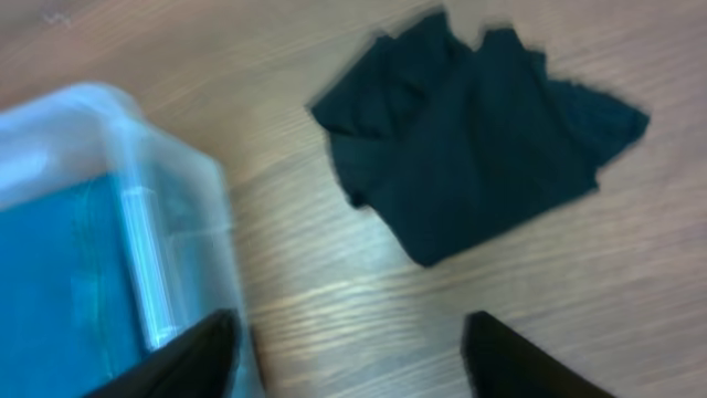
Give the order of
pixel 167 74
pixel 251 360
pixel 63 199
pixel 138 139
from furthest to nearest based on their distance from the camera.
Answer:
pixel 167 74 > pixel 251 360 > pixel 63 199 > pixel 138 139

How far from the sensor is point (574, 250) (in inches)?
11.13

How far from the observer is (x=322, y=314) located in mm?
315

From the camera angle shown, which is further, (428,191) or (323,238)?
(323,238)

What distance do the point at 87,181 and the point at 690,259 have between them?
1.526ft

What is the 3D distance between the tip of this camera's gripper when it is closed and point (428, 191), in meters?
0.215

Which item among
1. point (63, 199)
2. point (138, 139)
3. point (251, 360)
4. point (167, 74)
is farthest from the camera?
point (167, 74)

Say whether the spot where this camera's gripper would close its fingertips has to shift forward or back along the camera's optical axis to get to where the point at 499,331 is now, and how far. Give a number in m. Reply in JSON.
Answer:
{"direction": "back", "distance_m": 0.018}

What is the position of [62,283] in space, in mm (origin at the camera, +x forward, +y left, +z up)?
(268, 218, -65)

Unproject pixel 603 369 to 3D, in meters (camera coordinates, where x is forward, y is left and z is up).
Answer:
(0.273, -0.195, -0.132)

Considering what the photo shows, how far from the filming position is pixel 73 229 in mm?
268

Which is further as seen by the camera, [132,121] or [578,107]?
[578,107]

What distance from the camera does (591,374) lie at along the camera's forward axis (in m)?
0.274

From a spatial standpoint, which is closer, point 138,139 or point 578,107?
point 138,139

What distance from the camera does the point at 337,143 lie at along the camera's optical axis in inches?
12.62

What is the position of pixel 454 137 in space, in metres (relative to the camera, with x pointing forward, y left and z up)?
(0.294, -0.086, 0.049)

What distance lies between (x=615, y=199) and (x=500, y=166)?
93mm

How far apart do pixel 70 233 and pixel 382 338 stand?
259 millimetres

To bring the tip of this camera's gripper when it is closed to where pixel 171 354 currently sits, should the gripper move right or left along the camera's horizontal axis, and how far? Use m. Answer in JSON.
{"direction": "left", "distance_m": 0.033}

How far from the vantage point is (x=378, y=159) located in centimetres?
31.2

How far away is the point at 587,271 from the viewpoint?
280 mm

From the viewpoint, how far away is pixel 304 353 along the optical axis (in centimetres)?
31.5

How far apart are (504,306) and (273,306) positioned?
0.647 feet

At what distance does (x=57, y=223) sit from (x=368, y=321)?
0.257 m

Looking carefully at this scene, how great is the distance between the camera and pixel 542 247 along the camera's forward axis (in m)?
0.287

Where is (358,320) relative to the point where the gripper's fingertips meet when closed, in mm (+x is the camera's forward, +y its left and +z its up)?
(214, -7, -71)

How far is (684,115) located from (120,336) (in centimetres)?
46.0
